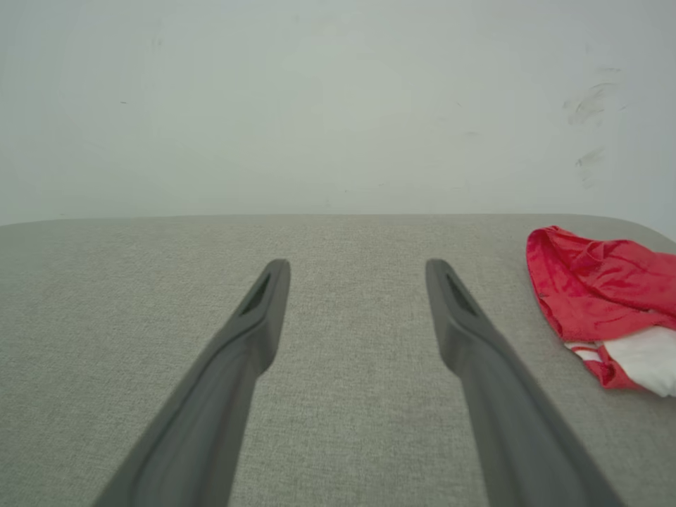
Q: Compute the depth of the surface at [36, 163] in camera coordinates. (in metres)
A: 0.781 m.
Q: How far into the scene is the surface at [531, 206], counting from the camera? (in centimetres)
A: 63.5 cm.
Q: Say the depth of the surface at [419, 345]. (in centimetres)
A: 25.6 cm.
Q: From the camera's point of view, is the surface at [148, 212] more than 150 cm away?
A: No.
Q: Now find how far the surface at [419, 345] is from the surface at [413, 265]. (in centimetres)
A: 11.0 cm.
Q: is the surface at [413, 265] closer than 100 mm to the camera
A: No.
